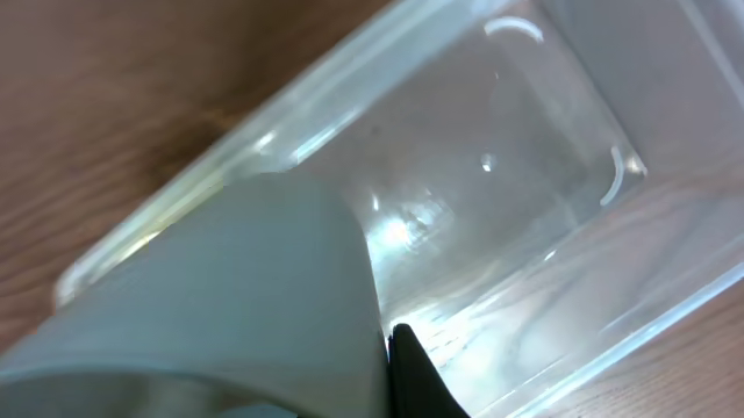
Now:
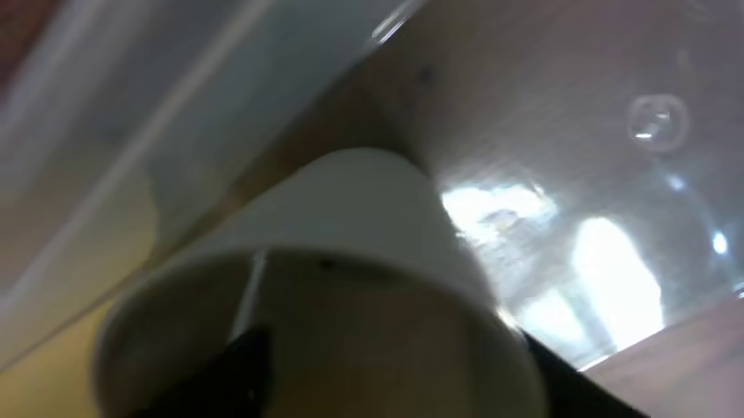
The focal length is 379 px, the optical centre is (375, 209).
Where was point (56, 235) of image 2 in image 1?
[147, 207]
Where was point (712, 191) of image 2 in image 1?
[513, 199]
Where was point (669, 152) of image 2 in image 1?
[489, 178]
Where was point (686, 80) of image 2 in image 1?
[491, 143]
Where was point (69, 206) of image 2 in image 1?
[162, 189]
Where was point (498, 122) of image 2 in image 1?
[405, 157]
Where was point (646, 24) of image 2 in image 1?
[470, 117]
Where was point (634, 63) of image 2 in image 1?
[466, 133]
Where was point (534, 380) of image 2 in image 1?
on the gripper
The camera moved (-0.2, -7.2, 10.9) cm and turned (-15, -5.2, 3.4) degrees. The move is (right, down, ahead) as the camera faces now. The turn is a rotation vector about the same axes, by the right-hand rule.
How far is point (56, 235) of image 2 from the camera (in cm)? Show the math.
Same point in image 1: (147, 207)
Lens distortion: small
Without the rotation = (147, 207) rotated by (15, 5.2, -3.4) degrees = (183, 121)
Shift in x = 183 - 56 = 127 px
Pixels from centre = 183 - 375 = -192 px
Depth = (focal length * move right - pixels from centre * move ahead) / shift = (379 * (-0.2) - (-192) * 10.9) / 127 = (-75.8 - (-2092.8)) / 127 = 2017 / 127 = 15.9 cm
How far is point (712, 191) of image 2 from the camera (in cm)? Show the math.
Same point in image 1: (513, 199)
Lens distortion: small
Without the rotation = (513, 199) rotated by (15, 5.2, -3.4) degrees = (557, 84)
Shift in x = 557 - 712 = -155 px
Pixels from centre = 557 - 375 = 182 px
Depth = (focal length * move right - pixels from centre * move ahead) / shift = (379 * (-0.2) - 182 * 10.9) / (-155) = (-75.8 - 1983.8) / (-155) = -2059.6 / (-155) = 13.3 cm
